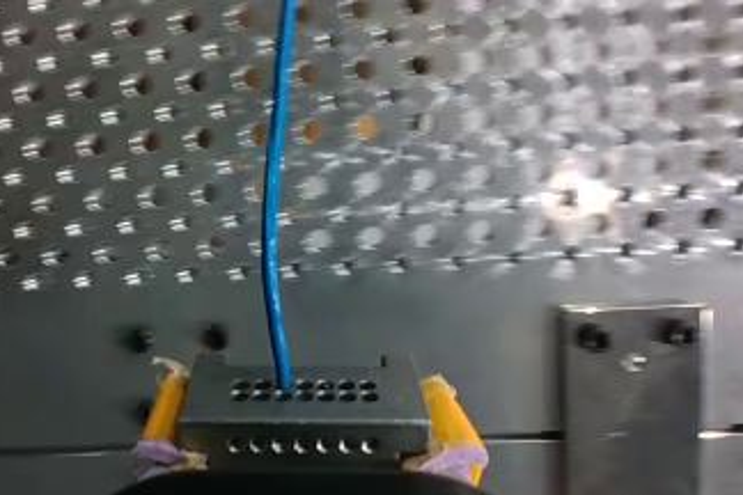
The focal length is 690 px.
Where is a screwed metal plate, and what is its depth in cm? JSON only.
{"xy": [627, 402], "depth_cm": 25.6}
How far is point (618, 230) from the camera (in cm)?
24.9
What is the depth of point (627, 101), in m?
0.240
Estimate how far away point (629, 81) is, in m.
0.239
